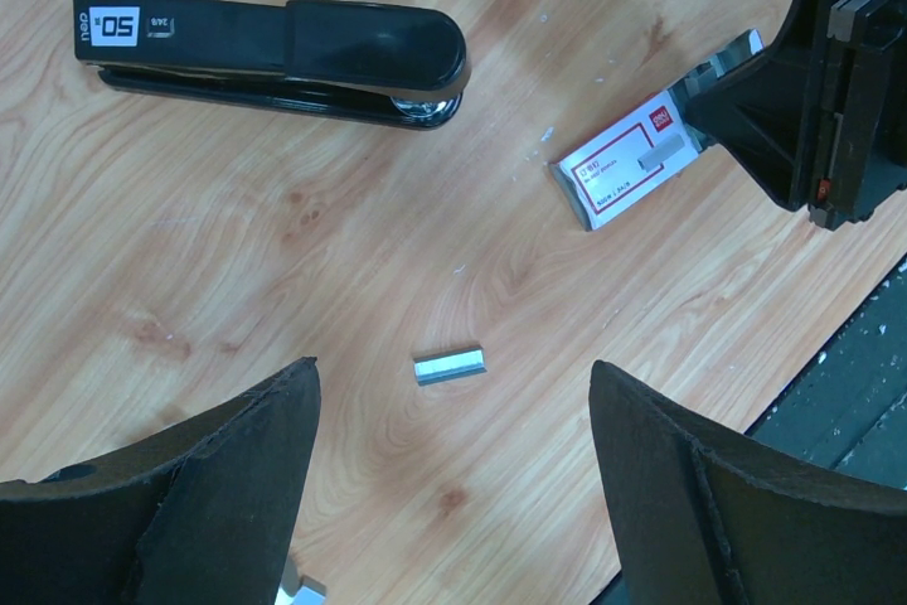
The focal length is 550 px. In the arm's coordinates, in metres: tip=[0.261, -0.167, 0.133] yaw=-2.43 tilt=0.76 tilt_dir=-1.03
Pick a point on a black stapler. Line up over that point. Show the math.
Black stapler: pixel (360, 62)
Where the gripper would land: (413, 305)
Gap right in the picture ~ -0.025 m
Gap up in the picture ~ 0.095 m
Picture right, in the arm's axes = (cos(yaw), sin(yaw)) = (cos(-2.43), sin(-2.43)) = (-0.757, -0.653)
Picture up, in the arm's axes = (-sin(yaw), cos(yaw)) = (0.653, -0.757)
Move = gap right * picture right + gap up * picture up = -0.025 * (-0.757, -0.653) + 0.095 * (0.653, -0.757) = (0.081, -0.056) m
New position = tip + move = (0.261, -0.167) + (0.081, -0.056) = (0.342, -0.223) m
Distance to move = sqrt(0.081**2 + (-0.056)**2) = 0.098 m
Lined up before the move (within 0.02 m)? 0.098 >= 0.02, so no
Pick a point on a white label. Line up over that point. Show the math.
White label: pixel (120, 28)
Where the gripper would land: (413, 305)
Gap right in the picture ~ -0.110 m
Gap up in the picture ~ 0.108 m
Picture right, in the arm's axes = (cos(yaw), sin(yaw)) = (cos(-2.43), sin(-2.43)) = (-0.757, -0.653)
Picture up, in the arm's axes = (-sin(yaw), cos(yaw)) = (0.653, -0.757)
Move = gap right * picture right + gap up * picture up = -0.110 * (-0.757, -0.653) + 0.108 * (0.653, -0.757) = (0.154, -0.010) m
New position = tip + move = (0.261, -0.167) + (0.154, -0.010) = (0.415, -0.177) m
Distance to move = sqrt(0.154**2 + (-0.010)**2) = 0.154 m
Lined up before the move (within 0.02 m)? 0.154 >= 0.02, so no
